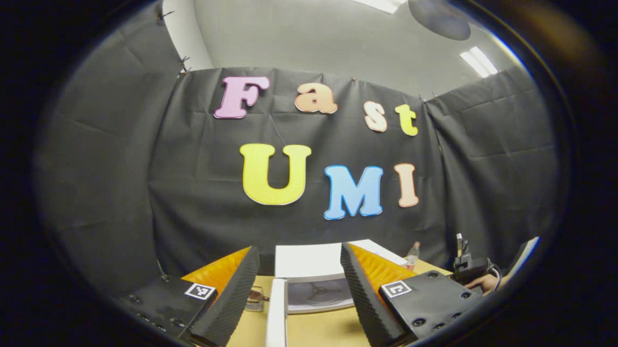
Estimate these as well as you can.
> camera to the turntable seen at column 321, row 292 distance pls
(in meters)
0.575 m
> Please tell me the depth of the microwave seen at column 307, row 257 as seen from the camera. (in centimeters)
54.4 cm
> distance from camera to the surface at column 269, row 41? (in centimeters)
166.9 cm
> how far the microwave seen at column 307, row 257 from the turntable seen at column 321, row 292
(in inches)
10.2 in
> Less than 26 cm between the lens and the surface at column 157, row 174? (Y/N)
N
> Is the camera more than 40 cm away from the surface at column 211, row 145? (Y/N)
Y
